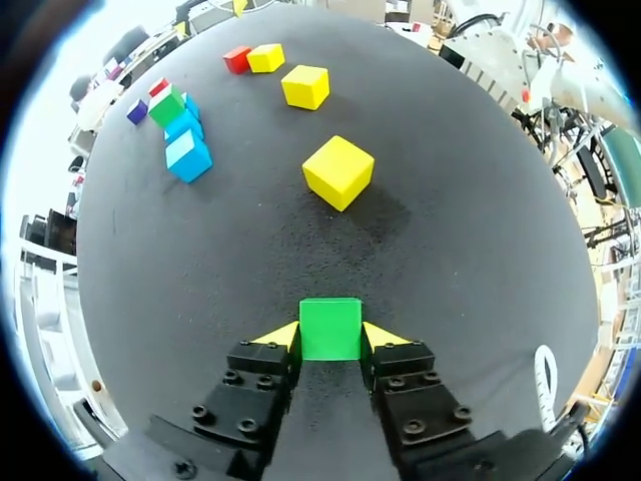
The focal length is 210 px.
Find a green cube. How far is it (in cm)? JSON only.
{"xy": [331, 329], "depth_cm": 9.3}
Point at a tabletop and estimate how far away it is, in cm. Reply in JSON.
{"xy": [481, 251], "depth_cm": 12.5}
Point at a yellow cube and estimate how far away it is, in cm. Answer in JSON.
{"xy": [339, 172], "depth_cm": 11.3}
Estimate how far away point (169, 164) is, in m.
0.125
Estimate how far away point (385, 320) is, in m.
0.122
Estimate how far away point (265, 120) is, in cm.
16.2
